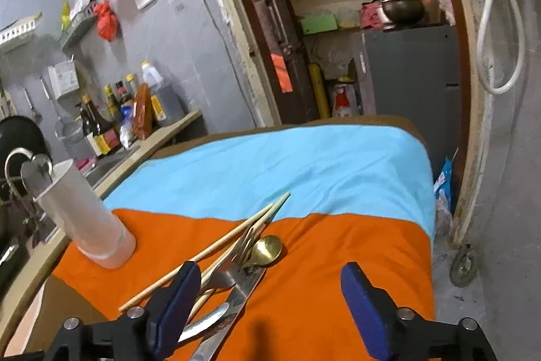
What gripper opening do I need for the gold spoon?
About 2.3 centimetres
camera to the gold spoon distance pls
About 19.7 centimetres
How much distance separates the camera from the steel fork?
About 19.3 centimetres
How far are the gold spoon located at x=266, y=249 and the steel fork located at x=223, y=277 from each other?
About 4.4 centimetres
